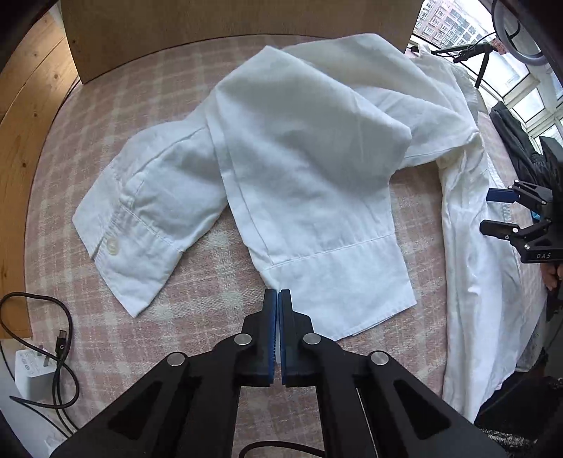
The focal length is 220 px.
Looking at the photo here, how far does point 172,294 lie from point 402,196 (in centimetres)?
23.9

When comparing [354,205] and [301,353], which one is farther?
[354,205]

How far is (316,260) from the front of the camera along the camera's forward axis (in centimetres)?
17.0

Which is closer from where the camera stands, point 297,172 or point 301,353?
point 301,353

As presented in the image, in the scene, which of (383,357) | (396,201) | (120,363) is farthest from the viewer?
(396,201)

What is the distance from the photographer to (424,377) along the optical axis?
0.161 meters

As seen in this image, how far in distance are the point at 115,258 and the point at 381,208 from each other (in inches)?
9.59

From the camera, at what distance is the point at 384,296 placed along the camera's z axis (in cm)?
17.6

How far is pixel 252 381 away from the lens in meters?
0.063

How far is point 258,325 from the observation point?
87 millimetres

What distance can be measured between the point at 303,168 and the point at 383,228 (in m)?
0.094

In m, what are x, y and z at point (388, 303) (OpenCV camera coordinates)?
(0.101, 0.060, 0.175)

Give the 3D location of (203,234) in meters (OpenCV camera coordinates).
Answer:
(-0.060, -0.002, 0.168)

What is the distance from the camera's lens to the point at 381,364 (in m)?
0.059

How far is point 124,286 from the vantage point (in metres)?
0.146

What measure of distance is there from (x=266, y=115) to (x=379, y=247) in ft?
0.488

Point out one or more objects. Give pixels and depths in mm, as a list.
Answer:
- button (113, 245): 150 mm
- sleeve cuff (338, 282): 171 mm
- pink checked bedcover (148, 338): 143 mm

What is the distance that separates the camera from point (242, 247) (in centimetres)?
17.0
